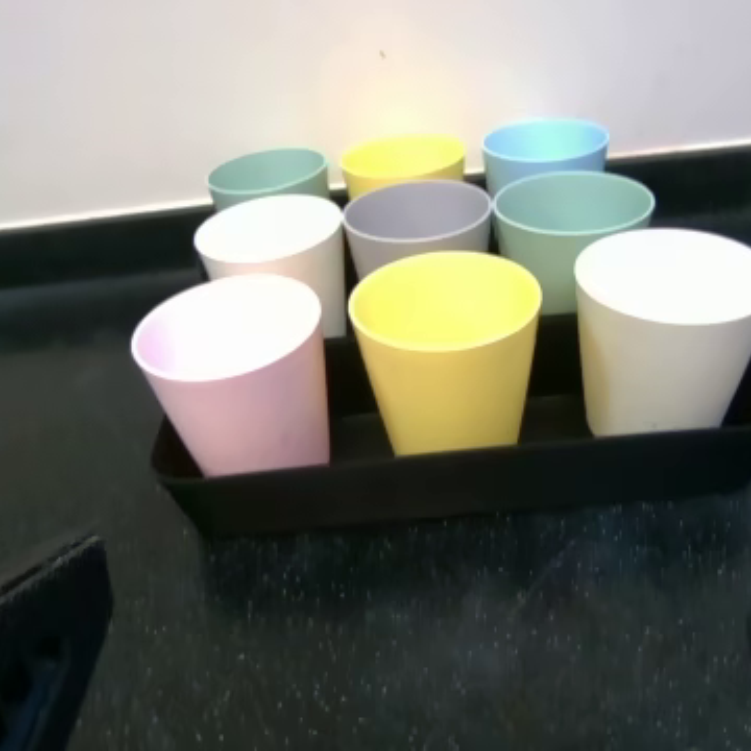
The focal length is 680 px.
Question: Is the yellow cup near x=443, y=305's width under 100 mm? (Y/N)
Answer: Y.

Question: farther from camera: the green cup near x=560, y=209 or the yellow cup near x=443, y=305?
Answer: The green cup.

